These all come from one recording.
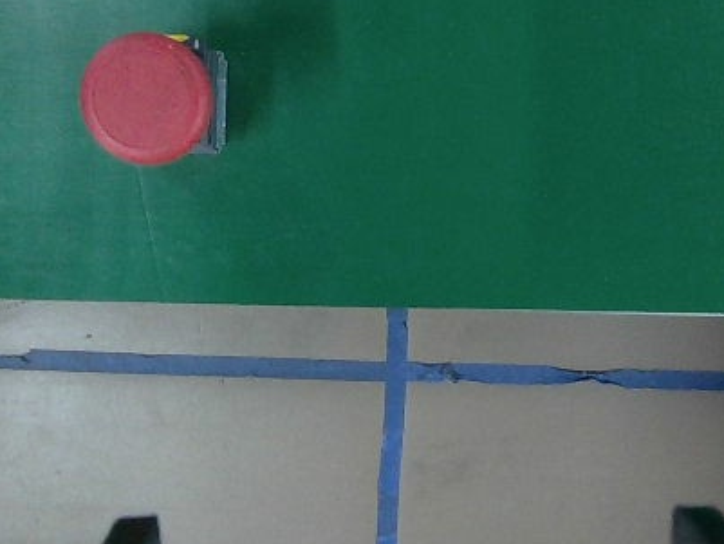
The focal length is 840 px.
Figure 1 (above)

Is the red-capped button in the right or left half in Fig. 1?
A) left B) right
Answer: A
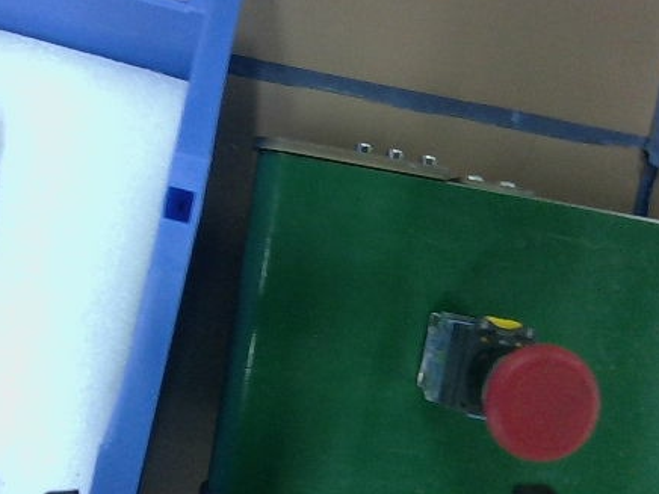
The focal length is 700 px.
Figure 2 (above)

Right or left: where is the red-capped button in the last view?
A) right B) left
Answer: A
